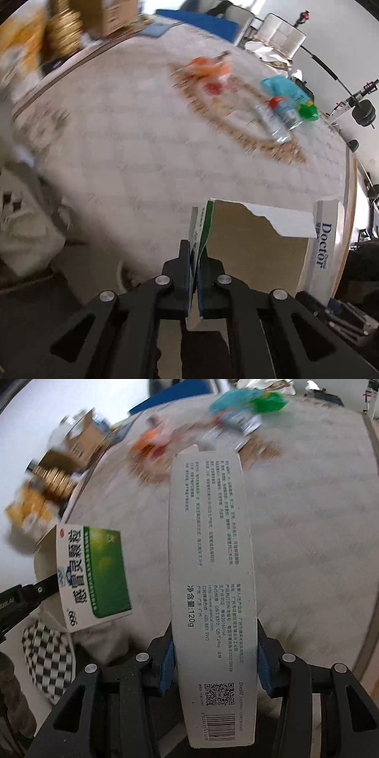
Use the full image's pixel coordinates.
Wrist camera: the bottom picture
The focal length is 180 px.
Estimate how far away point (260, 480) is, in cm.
22.2
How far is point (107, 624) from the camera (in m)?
0.259
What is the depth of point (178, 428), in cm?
30.9
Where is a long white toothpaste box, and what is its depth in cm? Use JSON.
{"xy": [211, 559], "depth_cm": 10.1}
